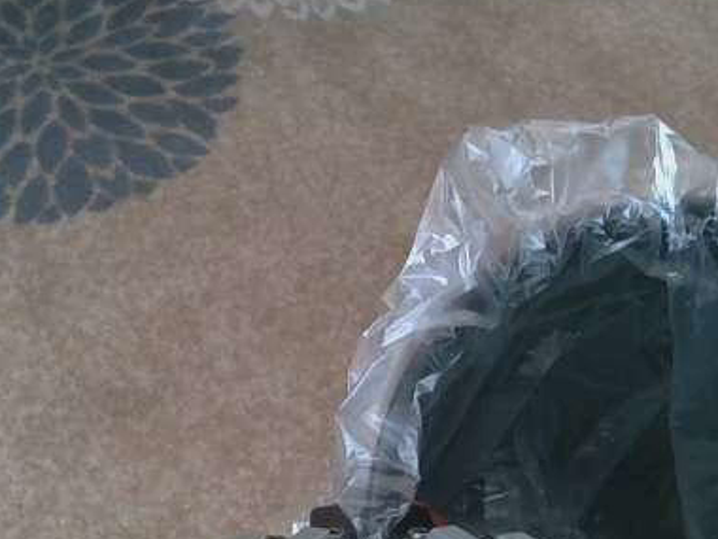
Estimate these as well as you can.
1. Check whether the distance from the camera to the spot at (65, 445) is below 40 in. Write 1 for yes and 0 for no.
1
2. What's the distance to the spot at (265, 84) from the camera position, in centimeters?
72.9 cm
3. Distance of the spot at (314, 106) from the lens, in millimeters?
721 mm
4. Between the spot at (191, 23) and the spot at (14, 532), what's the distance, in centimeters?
51.5 cm
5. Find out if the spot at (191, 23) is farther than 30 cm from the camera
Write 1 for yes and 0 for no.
1
